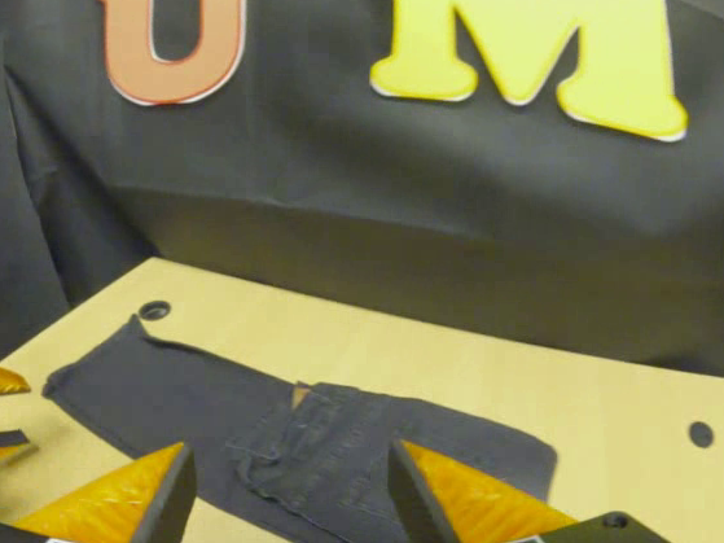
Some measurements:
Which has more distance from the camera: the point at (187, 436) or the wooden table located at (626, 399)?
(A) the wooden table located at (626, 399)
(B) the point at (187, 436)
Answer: (A) the wooden table located at (626, 399)
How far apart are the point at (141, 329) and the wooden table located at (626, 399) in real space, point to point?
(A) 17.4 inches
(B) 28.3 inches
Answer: (B) 28.3 inches
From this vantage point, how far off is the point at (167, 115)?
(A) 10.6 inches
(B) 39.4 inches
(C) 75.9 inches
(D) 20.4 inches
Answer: (D) 20.4 inches
